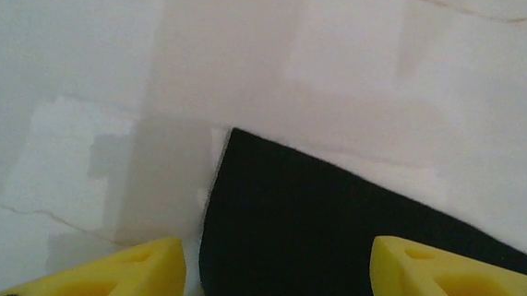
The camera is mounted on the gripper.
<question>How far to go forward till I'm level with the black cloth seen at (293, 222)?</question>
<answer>To be level with the black cloth seen at (293, 222), the gripper must still advance 1.1 cm.</answer>
